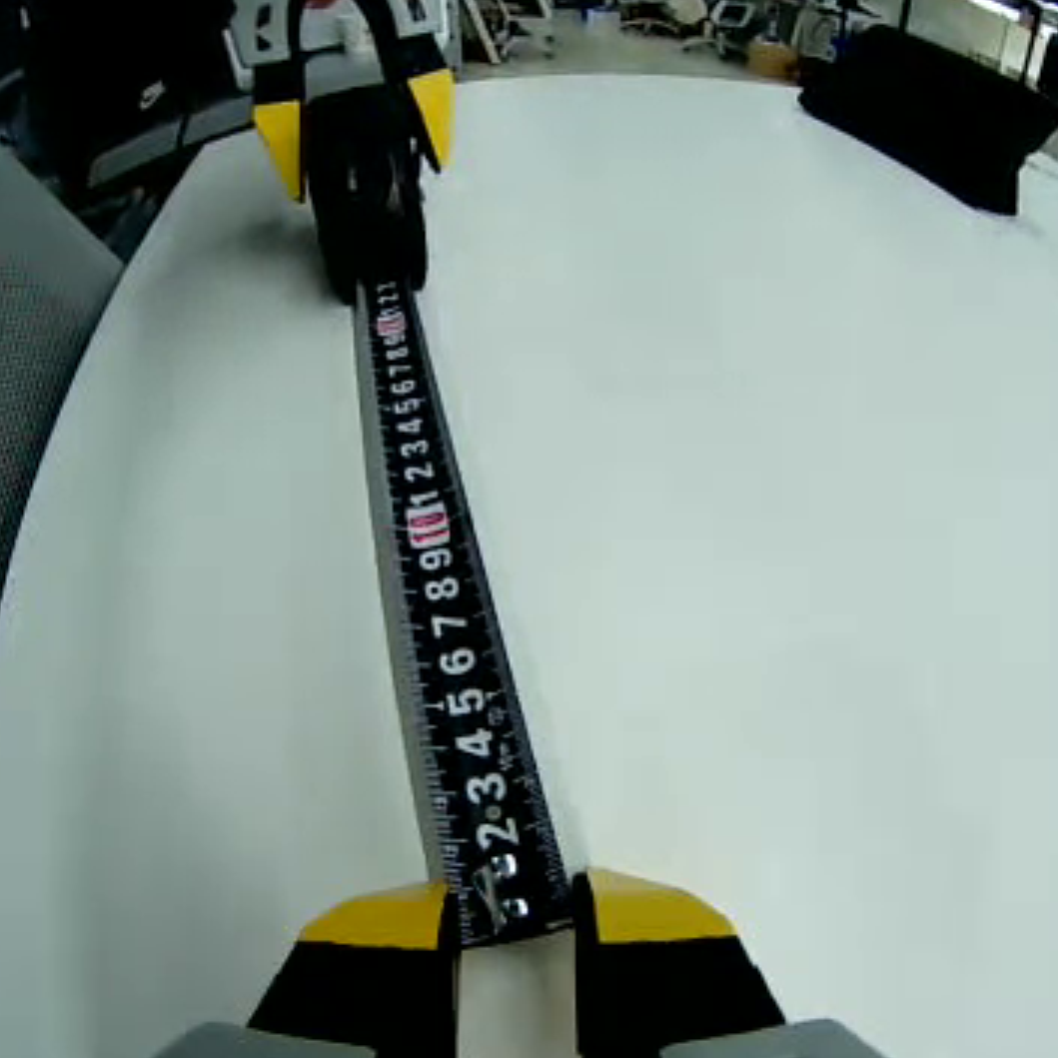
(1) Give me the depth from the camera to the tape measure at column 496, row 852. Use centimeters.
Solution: approx. 12 centimeters
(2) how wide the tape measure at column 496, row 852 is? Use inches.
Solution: approx. 1 inch
